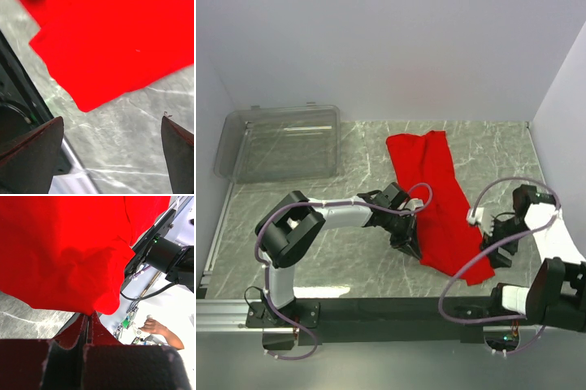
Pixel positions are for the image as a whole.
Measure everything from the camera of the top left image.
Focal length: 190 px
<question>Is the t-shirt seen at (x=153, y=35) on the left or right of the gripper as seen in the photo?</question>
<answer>Right</answer>
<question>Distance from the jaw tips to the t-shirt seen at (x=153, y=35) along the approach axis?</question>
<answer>64 mm</answer>
